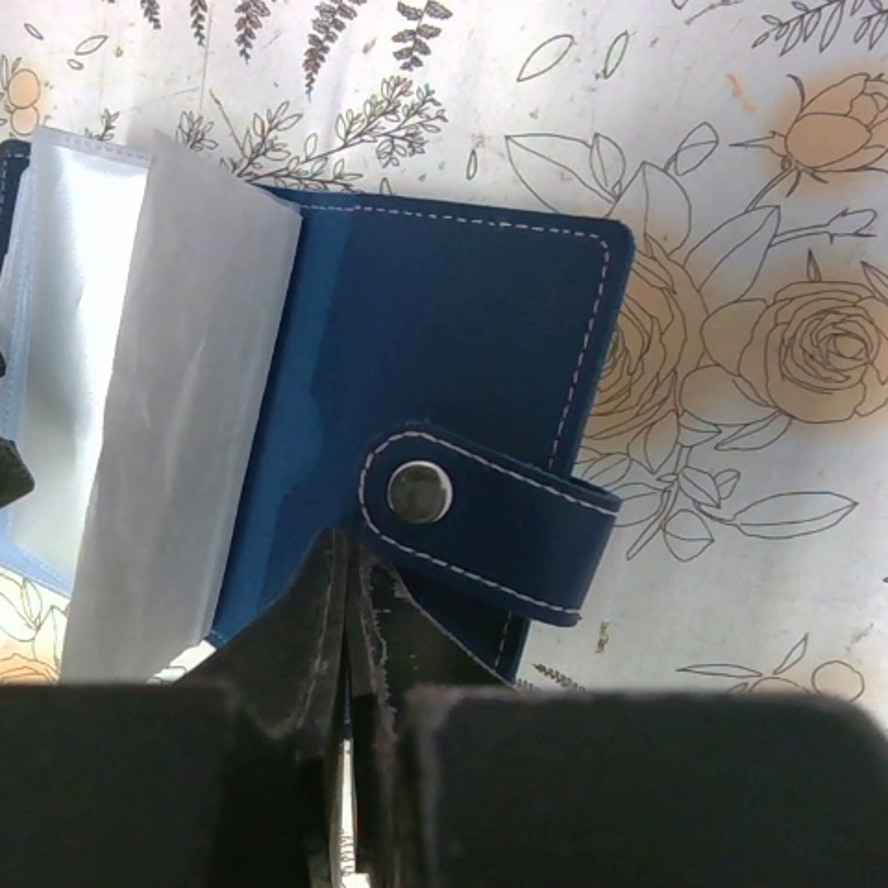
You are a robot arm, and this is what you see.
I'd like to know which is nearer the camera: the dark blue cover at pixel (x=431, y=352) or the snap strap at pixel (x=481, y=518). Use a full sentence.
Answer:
Looking at the dark blue cover at pixel (x=431, y=352) and the snap strap at pixel (x=481, y=518), the camera sits closer to the snap strap.
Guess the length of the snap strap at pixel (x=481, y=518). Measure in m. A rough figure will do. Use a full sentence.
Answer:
The longest visible dimension of the snap strap at pixel (x=481, y=518) is 0.04 metres.
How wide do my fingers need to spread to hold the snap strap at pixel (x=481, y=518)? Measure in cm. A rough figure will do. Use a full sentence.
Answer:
Edge to edge, the snap strap at pixel (x=481, y=518) spans 2 centimetres.
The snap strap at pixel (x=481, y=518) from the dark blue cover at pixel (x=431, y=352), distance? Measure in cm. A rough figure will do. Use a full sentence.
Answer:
The direct distance between the snap strap at pixel (x=481, y=518) and the dark blue cover at pixel (x=431, y=352) works out to 4 centimetres.
